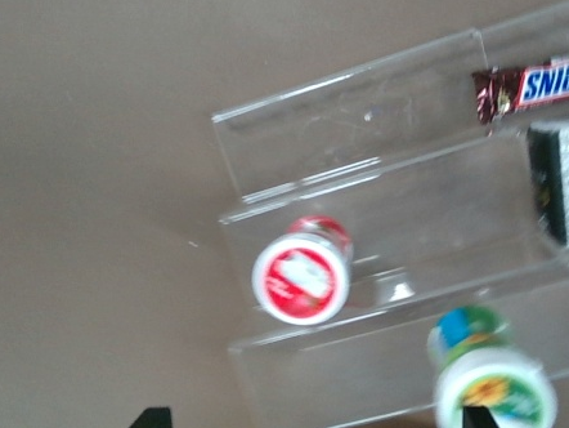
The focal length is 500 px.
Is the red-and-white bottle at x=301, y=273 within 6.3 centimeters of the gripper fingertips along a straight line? no
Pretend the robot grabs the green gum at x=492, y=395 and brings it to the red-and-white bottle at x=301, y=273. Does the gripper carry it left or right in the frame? left
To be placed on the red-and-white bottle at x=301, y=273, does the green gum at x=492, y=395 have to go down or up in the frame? up
